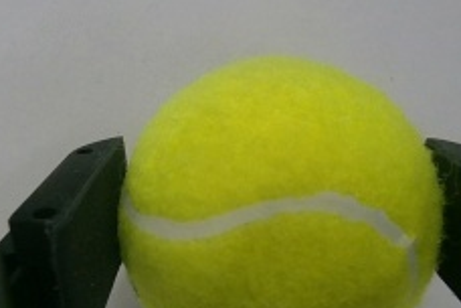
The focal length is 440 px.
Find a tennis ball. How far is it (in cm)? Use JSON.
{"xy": [282, 201], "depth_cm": 7.9}
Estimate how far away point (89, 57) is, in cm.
14.5
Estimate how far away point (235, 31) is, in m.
0.155
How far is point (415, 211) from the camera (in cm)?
8.6
